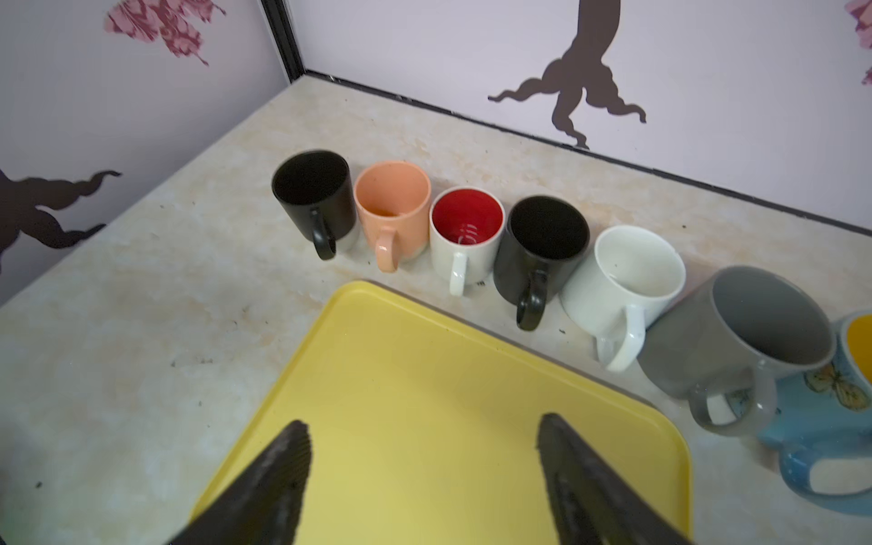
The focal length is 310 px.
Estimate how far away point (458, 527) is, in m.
0.26
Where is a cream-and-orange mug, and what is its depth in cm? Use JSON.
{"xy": [392, 188], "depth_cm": 38.8}
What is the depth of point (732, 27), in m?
0.38
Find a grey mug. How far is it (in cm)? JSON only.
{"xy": [755, 311], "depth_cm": 26.9}
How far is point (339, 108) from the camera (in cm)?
60.1
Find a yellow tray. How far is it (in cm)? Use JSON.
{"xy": [419, 400], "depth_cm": 31.1}
